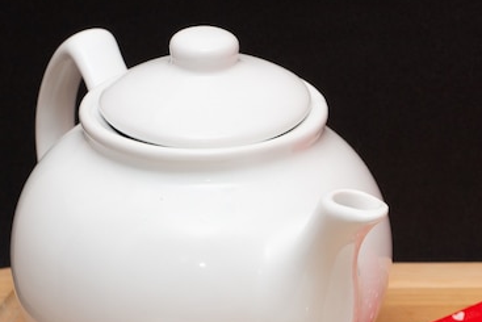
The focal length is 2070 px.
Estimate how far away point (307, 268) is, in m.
0.80
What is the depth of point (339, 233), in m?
0.79
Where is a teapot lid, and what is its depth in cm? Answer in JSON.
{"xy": [205, 95], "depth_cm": 81.5}
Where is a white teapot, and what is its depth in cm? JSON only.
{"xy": [193, 231], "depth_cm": 79.6}
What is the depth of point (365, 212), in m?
0.78
